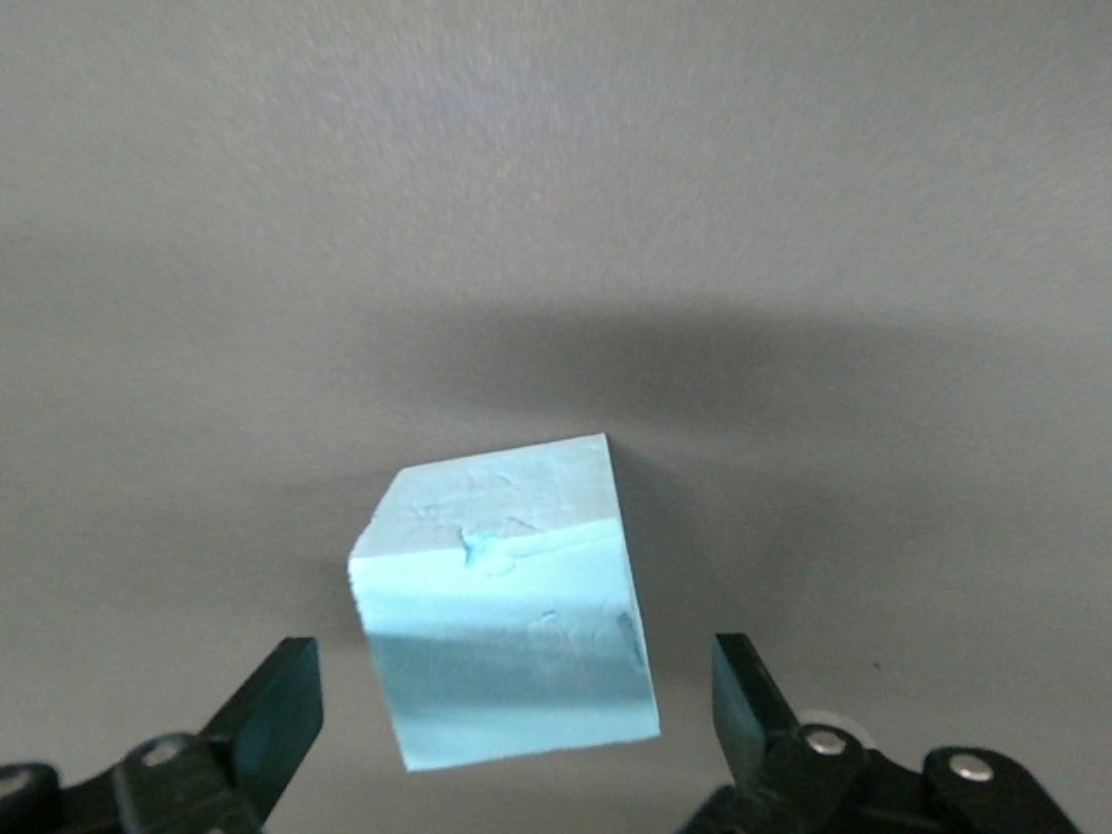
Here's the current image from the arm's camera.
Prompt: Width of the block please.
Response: I'd put it at 2.2 in.

